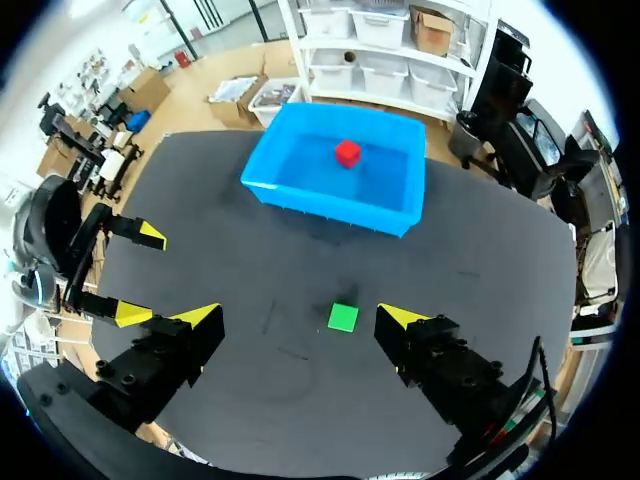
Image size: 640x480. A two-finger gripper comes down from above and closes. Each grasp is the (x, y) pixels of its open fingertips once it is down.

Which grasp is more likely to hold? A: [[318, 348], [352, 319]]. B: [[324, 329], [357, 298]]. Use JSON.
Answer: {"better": "B", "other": "finger_hits_object"}

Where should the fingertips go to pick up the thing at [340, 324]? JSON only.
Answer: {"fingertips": [[323, 311], [363, 320]]}

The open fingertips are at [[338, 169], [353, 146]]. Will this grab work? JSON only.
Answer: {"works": true}

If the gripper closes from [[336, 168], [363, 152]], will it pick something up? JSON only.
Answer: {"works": true}

